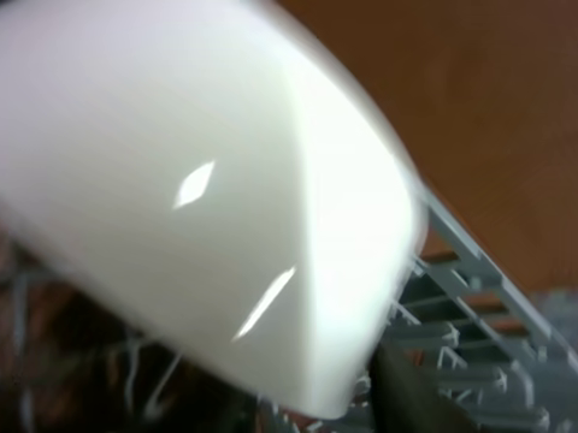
**Estimate how far pixel (548, 283) lies from pixel (410, 112) in the physical scene. [mm] Tell me briefly.**
Pixel (548, 283) lies at a distance from pixel (410, 112) of about 274mm.

**Depth estimate for pixel (532, 40), please. [mm] Tell me briefly.**
Pixel (532, 40) sits 277mm from the camera.

**Which of pixel (443, 302) and pixel (307, 29) is the camera farther from? Tell me briefly.**
Of pixel (443, 302) and pixel (307, 29), the more remote from the camera is pixel (307, 29).

**Between pixel (559, 17) and pixel (532, 40), what's the distance, in mm? Tell me briefly.**
The straight-line distance between pixel (559, 17) and pixel (532, 40) is 21mm.

**farther from camera: pixel (429, 102) than pixel (559, 17)? (Y/N)**
Y

**Which of the two, pixel (410, 112) or pixel (548, 283), is further from the camera? Tell me briefly.**
For pixel (410, 112) versus pixel (548, 283), the deeper object is pixel (548, 283).

